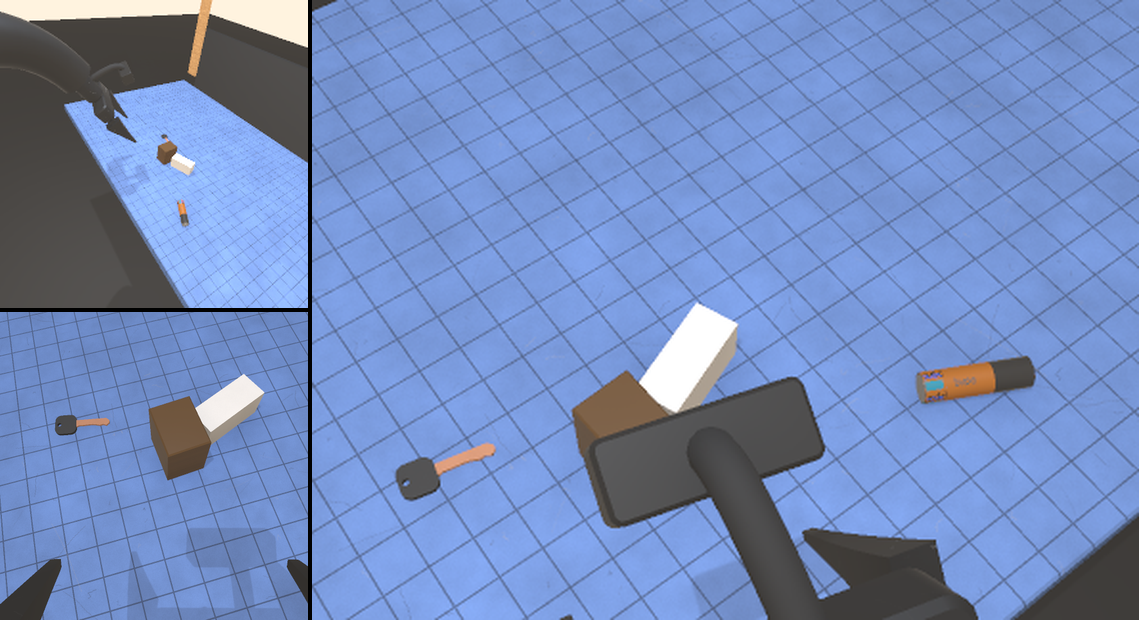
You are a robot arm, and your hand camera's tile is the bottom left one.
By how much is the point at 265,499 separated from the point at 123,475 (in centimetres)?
13.1

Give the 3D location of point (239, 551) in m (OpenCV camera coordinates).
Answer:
(0.072, 0.072, 0.255)

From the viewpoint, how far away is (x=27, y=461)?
294mm

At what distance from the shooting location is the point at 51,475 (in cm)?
28.8

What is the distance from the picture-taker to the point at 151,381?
1.065ft

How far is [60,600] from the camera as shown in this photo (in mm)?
246

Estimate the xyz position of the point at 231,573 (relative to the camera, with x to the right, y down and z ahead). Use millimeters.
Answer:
(64, 89, 249)

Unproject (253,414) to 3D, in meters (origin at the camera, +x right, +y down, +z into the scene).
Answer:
(0.101, -0.051, 0.305)

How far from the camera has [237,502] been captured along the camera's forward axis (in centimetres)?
27.1

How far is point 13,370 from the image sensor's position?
0.337 m

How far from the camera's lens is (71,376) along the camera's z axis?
1.084 feet

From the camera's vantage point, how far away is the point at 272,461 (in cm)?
28.5

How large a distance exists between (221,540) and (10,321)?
0.346 m

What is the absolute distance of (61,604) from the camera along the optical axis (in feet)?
0.803

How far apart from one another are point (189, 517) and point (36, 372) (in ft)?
0.753
